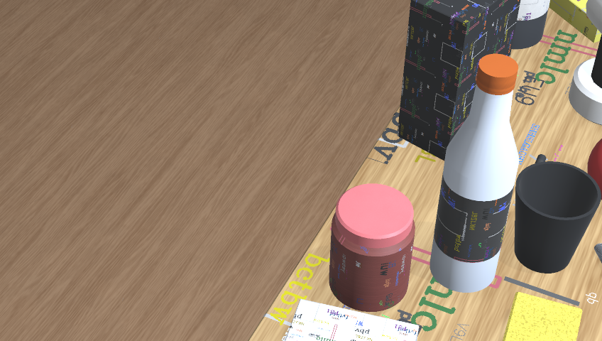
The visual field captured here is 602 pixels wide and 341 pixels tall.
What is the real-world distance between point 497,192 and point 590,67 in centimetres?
33.6

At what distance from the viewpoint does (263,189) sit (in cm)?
217.0

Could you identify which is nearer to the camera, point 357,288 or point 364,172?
point 357,288

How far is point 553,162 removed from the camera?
0.938m

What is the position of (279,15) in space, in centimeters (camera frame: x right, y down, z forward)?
(-5.5, -39.0, 263.1)

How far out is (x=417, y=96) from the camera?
3.386ft

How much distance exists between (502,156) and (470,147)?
0.087ft

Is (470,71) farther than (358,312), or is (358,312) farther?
(470,71)

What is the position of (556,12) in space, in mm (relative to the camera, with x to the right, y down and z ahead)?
(307, -190, 1251)

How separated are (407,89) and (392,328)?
0.894 feet

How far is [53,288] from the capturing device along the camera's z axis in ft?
6.453

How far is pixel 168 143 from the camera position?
7.454ft

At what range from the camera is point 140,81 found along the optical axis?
2.429 m

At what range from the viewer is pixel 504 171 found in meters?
0.837

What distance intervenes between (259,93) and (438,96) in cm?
141.2

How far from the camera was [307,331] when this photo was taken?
0.865 meters

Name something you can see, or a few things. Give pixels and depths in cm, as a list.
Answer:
- jar (371,247): 85.4 cm

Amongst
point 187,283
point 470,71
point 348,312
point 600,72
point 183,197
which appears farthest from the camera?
point 183,197
